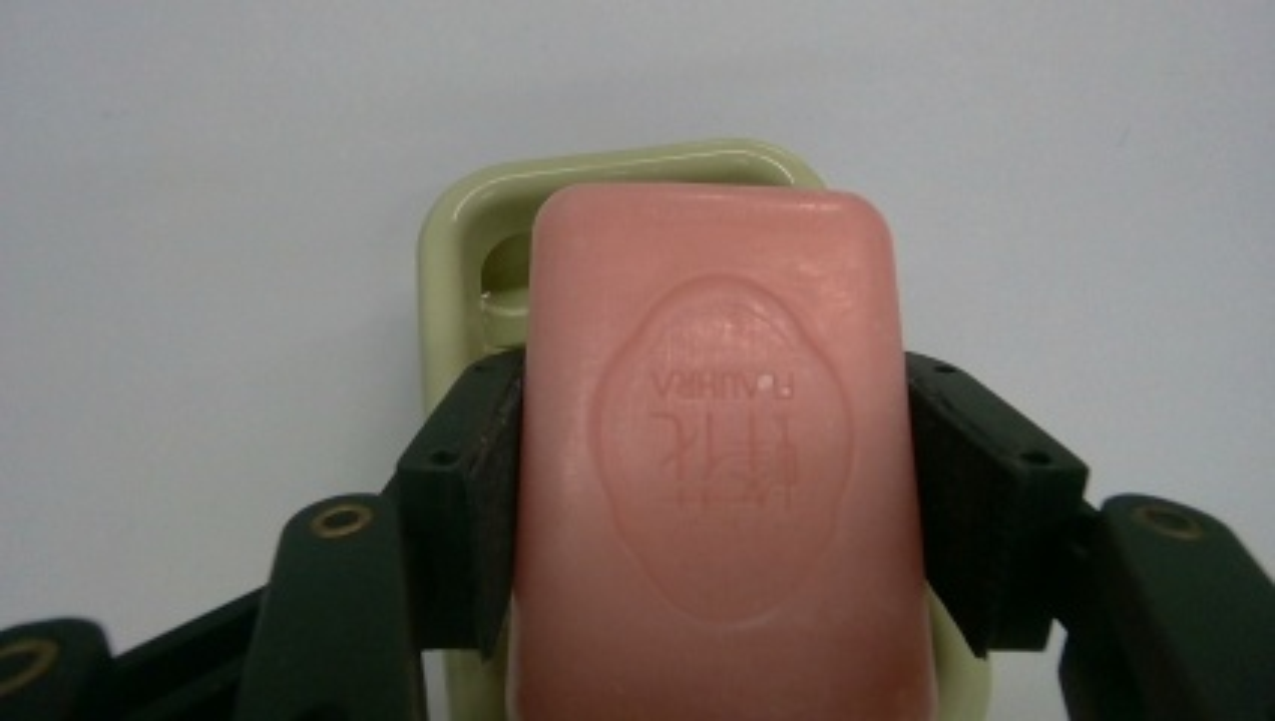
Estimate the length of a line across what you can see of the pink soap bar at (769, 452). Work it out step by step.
Physical span ≈ 4.8 cm
Opposite edges: (524, 452), (909, 452)
Span in the image = 909 - 524 = 385 px
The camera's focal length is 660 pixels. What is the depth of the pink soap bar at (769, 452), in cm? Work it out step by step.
Distance = focal length * physical span / span in the image = 660 * 4.8 / 385 = 8.2 cm
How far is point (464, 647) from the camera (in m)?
0.073
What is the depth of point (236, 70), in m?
0.178
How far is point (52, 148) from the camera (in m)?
0.166
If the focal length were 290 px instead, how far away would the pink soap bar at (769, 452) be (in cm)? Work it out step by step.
Distance = focal length * physical span / span in the image = 290 * 4.8 / 385 = 3.6 cm
